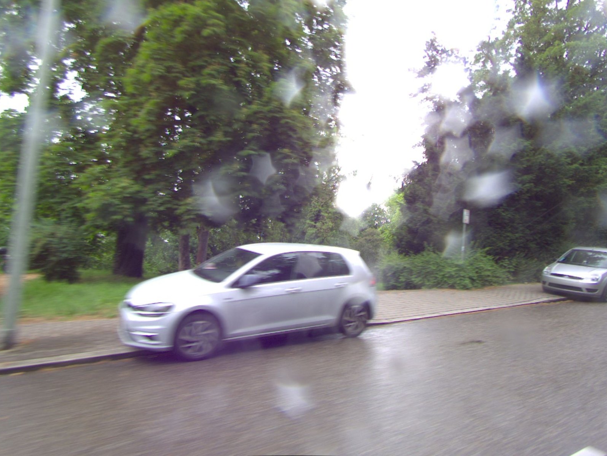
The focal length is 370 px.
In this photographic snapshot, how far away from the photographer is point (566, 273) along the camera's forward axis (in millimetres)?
11105

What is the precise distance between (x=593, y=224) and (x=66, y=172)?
2143 centimetres

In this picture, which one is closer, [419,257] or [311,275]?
[311,275]

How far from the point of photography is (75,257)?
11.1 meters

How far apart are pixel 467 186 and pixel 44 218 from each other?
43.8ft

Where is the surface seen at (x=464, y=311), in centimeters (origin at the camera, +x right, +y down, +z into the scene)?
(373, 186, 876)

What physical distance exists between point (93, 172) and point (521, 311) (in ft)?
41.5

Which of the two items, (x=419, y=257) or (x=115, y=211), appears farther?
(x=419, y=257)

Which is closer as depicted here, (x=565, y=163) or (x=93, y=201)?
(x=93, y=201)

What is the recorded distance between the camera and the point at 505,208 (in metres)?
13.2

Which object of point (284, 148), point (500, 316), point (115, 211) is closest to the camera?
point (500, 316)

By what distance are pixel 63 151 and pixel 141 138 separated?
91.9 inches

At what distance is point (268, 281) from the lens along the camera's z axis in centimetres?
548

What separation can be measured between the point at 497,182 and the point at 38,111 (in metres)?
12.8

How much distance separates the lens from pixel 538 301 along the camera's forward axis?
34.4 feet

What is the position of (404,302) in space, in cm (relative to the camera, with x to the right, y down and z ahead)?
(245, 175, 916)

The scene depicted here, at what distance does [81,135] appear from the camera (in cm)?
1322

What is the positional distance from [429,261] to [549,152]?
529 cm

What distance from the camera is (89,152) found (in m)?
12.2

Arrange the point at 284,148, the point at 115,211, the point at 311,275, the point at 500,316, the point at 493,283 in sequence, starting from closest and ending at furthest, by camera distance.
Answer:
the point at 311,275
the point at 500,316
the point at 284,148
the point at 115,211
the point at 493,283

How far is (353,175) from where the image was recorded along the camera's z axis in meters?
45.5

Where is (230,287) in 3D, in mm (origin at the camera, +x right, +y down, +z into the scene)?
(-1020, 790, 5142)

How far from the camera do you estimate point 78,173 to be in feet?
37.9
